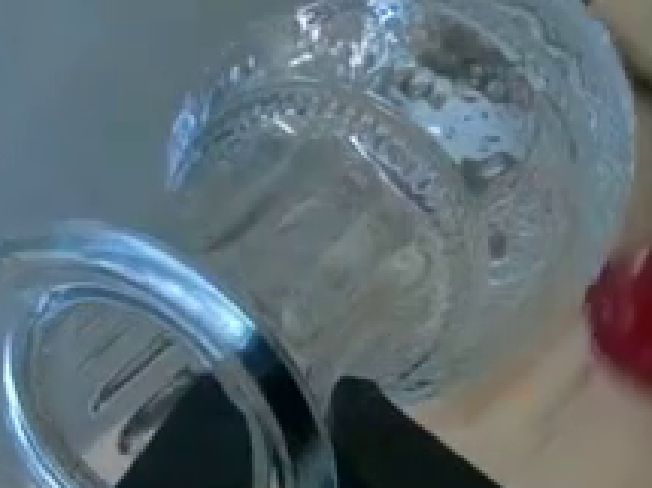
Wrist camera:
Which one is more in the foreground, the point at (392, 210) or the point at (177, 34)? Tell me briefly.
The point at (392, 210) is nearer.
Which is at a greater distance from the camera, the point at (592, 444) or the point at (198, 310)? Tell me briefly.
The farther one is the point at (592, 444).
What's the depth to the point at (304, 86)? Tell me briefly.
Roughly 0.135m from the viewpoint.
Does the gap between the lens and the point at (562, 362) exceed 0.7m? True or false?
false
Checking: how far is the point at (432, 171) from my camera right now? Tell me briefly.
Its depth is about 0.135m.
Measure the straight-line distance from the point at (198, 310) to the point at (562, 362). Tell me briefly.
That's roughly 0.377m.
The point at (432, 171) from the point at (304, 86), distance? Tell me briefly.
My estimate is 0.021m.
